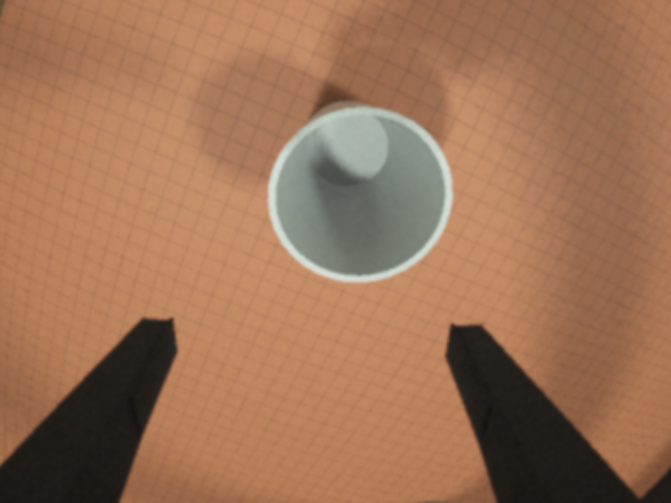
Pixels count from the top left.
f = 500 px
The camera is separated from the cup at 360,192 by 11.8 inches.
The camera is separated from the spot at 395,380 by 15.1 inches.
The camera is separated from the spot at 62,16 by 10.1 inches.
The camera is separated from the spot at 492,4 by 10.5 inches.
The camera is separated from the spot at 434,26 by 10.7 inches.
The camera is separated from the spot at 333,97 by 11.4 inches.
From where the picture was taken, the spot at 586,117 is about 11.8 inches away.
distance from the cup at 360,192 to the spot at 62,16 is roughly 8.8 inches
